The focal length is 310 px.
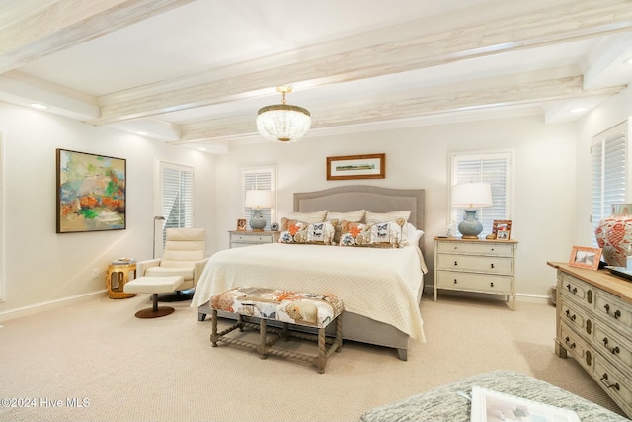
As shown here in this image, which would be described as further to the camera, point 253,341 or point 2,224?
point 2,224

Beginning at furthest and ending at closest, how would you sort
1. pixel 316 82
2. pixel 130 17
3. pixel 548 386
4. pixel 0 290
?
pixel 0 290 → pixel 316 82 → pixel 130 17 → pixel 548 386

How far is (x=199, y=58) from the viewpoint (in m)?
2.88

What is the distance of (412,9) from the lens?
7.12ft

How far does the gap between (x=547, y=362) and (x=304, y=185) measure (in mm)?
3886

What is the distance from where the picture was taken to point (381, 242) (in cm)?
366

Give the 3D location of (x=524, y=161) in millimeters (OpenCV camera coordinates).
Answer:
(2766, -654, 4051)

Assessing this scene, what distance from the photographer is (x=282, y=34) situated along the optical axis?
248cm

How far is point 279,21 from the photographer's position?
2299 mm

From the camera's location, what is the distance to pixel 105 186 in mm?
4230

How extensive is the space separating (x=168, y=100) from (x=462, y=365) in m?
3.87

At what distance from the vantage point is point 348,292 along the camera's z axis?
2.61m

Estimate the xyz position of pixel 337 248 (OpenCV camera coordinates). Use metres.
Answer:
(0.25, 0.45, 3.65)

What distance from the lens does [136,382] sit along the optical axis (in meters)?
2.11

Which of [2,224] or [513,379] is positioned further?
[2,224]

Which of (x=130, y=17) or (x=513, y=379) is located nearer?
(x=513, y=379)

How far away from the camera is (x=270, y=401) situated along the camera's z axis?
1.92m

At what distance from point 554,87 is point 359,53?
6.67ft

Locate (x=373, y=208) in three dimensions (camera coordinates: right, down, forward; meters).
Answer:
(0.88, -0.05, 4.68)

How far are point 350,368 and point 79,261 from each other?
149 inches

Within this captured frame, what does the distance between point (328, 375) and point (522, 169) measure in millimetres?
3666

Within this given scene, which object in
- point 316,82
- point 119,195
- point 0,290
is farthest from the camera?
point 119,195

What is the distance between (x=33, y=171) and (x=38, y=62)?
129cm
